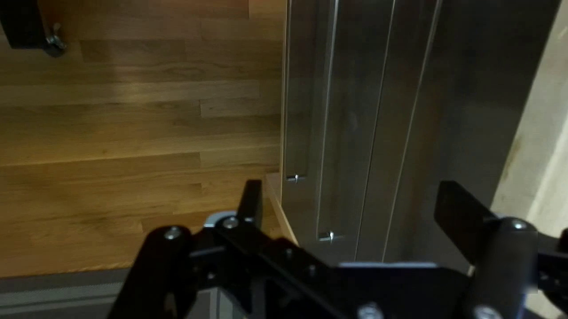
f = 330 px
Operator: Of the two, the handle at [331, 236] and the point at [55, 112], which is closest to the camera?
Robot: the handle at [331, 236]
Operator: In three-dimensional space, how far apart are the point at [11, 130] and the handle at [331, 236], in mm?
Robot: roughly 928 mm
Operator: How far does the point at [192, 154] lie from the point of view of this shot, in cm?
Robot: roughly 106.4 cm
